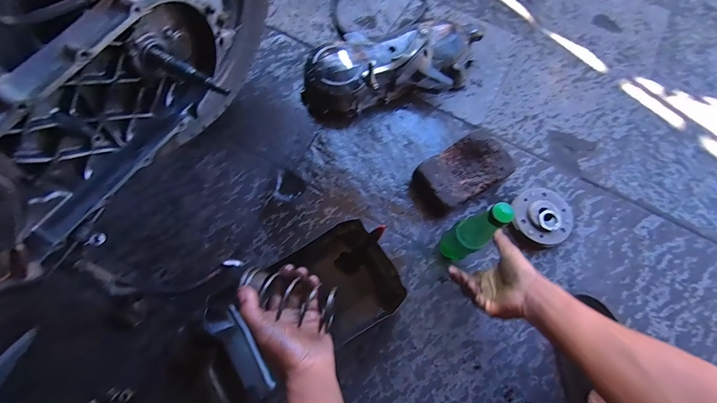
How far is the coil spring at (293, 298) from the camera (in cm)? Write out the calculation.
Edge pixels: (237, 285), (334, 306)
Actual span ≈ 12.3 cm
Apparent span = sqrt((334 - 237)^2 + (306 - 285)^2) = 99 px
Focal length ≈ 340 px
Depth = focal length * actual span / apparent span = 340 * 12.3 / 99 = 42.2 cm
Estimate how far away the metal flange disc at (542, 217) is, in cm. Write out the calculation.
Edge pixels: (512, 222), (573, 222)
Actual span ≈ 12.0 cm
Apparent span = 573 - 512 = 61 px
Depth = focal length * actual span / apparent span = 340 * 12.0 / 61 = 66.9 cm
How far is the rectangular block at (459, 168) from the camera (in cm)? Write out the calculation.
Edge pixels: (430, 189), (501, 145)
Actual span ≈ 16.5 cm
Apparent span = sqrt((501 - 430)^2 + (189 - 145)^2) = 84 px
Depth = focal length * actual span / apparent span = 340 * 16.5 / 84 = 66.8 cm
